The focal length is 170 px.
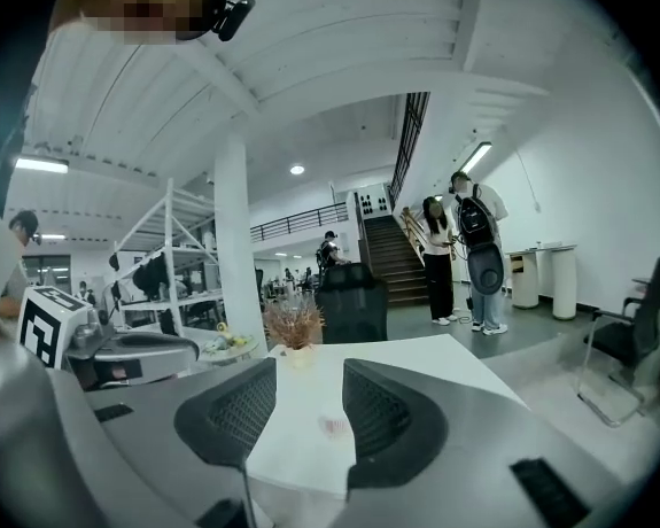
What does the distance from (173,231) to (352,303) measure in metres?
2.148

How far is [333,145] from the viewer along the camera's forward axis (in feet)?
18.466

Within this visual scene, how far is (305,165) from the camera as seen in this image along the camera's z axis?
6085 mm

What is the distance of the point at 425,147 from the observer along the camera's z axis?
234.0 centimetres

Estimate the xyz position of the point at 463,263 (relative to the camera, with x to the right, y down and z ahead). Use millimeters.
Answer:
(3339, -45, 3844)

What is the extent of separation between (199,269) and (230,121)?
586.7 cm

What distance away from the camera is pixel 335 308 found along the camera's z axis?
1144 millimetres

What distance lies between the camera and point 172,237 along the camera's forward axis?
1.674 metres

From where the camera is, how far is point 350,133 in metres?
4.952

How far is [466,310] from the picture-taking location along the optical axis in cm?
210.5

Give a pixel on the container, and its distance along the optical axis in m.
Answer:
(334, 426), 0.293 m

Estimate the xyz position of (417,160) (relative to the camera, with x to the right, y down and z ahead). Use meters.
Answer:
(1.615, -1.896, 2.797)

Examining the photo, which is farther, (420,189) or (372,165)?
(372,165)

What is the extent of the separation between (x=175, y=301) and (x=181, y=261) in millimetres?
728

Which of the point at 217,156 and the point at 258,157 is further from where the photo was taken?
the point at 258,157

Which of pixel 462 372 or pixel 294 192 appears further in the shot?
pixel 294 192

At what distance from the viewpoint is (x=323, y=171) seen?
20.259 ft

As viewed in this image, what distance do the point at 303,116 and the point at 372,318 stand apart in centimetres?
182.9
